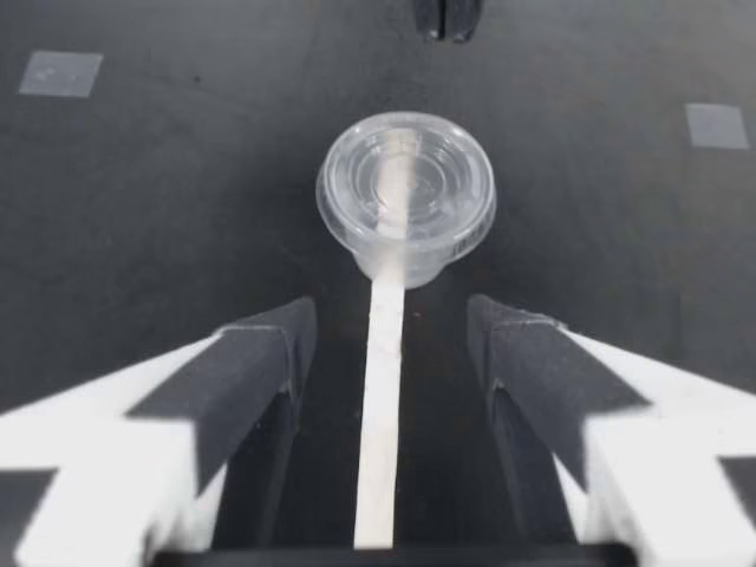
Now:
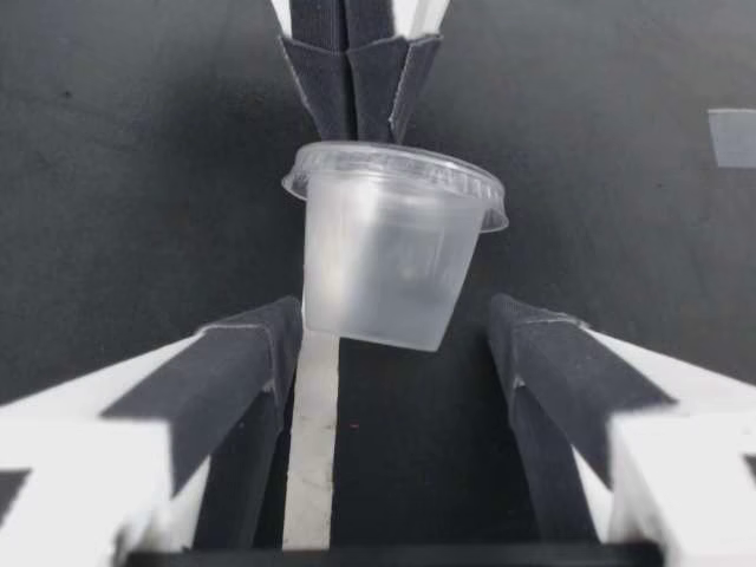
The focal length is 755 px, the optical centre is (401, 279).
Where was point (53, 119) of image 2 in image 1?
[185, 99]
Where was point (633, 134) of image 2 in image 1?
[627, 120]
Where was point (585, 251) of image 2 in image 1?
[590, 201]
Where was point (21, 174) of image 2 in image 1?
[162, 136]
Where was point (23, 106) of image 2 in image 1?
[162, 89]
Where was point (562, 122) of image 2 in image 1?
[573, 110]
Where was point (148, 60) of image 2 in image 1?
[255, 59]
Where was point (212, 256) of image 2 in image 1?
[306, 197]
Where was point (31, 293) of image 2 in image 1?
[171, 218]
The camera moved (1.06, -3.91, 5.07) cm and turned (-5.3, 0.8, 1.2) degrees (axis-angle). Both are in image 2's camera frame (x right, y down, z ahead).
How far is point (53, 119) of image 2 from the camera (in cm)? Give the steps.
Match in image 1: (185, 99)
Lens distortion: small
Without the rotation = (185, 99) rotated by (5.3, -0.8, -1.2) degrees = (163, 27)
Shift in x = 163 - 53 = 110 px
Pixels from centre = 163 - 401 = -238 px
Depth = (focal length * move right - pixels from centre * move ahead) / shift = (755 * 1.06 - (-238) * 5.07) / 110 = (800.3 - (-1206.66)) / 110 = 2006.96 / 110 = 18.2 cm
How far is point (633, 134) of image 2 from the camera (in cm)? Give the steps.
Match in image 1: (627, 120)
Lens distortion: small
Without the rotation = (627, 120) rotated by (5.3, -0.8, -1.2) degrees = (617, 41)
Shift in y = 41 - 134 = -93 px
Pixels from centre = 41 - 279 = -238 px
Depth = (focal length * move down - pixels from centre * move ahead) / shift = (755 * (-3.91) - (-238) * 5.07) / (-93) = (-2952.05 - (-1206.66)) / (-93) = -1745.39 / (-93) = 18.8 cm
